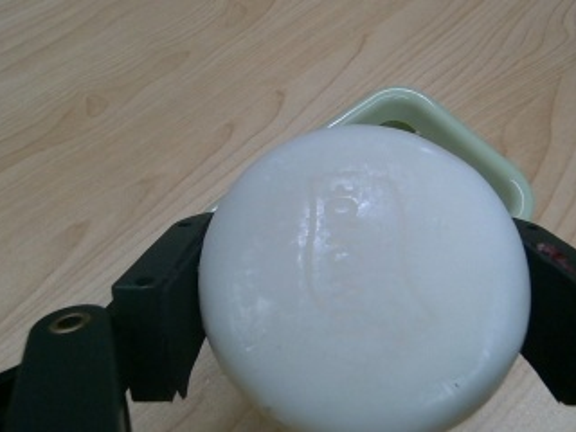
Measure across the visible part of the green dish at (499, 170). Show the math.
Real span ≈ 7.6 cm
Opposite edges: (358, 103), (528, 183)
Apparent span = sqrt((528 - 358)^2 + (183 - 103)^2) = 188 px
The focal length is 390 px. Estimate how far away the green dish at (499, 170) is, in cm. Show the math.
Distance = focal length * real span / apparent span = 390 * 7.6 / 188 = 15.8 cm
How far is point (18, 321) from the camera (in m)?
0.158
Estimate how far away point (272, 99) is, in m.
0.209
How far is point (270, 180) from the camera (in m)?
0.078
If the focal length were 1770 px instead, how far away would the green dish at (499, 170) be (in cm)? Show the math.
Distance = focal length * real span / apparent span = 1770 * 7.6 / 188 = 71.6 cm
